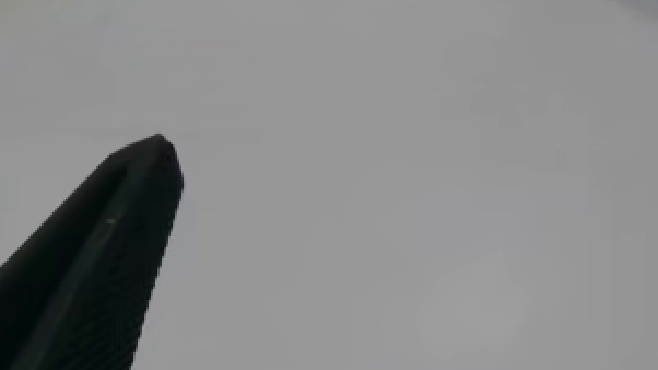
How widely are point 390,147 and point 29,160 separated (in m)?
0.16

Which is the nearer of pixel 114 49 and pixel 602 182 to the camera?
pixel 602 182

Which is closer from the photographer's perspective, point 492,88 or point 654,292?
point 654,292

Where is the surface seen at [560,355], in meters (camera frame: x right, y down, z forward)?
(0.085, 0.062, 0.251)

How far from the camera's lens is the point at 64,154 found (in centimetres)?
32.3

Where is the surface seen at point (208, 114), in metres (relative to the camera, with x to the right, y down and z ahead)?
(-0.056, -0.033, 0.345)

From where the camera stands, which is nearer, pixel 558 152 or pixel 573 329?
pixel 573 329

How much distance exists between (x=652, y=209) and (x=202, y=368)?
0.20 meters

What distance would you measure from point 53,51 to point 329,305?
0.696ft

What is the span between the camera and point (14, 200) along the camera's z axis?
0.30m

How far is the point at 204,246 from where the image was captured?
287 mm

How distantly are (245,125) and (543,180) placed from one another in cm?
14.1

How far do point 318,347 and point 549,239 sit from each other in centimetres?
10.9

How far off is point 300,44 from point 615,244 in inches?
7.73

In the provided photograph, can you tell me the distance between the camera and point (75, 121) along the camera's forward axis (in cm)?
33.9

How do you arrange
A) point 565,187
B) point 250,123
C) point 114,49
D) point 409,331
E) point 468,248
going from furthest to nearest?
point 114,49
point 250,123
point 565,187
point 468,248
point 409,331

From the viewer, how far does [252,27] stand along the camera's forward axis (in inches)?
15.76

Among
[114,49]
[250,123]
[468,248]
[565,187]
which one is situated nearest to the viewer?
[468,248]

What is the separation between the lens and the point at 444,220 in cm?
29.8

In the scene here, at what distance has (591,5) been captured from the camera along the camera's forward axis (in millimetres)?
430

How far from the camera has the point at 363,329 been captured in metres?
0.26

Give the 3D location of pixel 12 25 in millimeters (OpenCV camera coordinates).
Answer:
(-166, -84, 394)

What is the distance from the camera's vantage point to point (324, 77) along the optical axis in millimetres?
369
